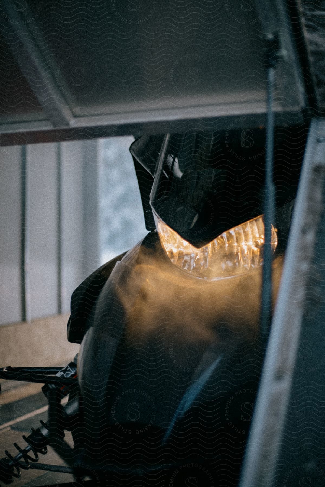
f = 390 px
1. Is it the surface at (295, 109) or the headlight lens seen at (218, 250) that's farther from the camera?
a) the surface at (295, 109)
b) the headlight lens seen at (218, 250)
a)
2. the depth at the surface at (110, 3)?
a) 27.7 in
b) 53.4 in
b)
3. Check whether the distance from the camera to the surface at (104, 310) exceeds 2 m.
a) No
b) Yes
a)
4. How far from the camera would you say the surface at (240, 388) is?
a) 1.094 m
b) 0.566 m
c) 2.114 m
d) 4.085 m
a)
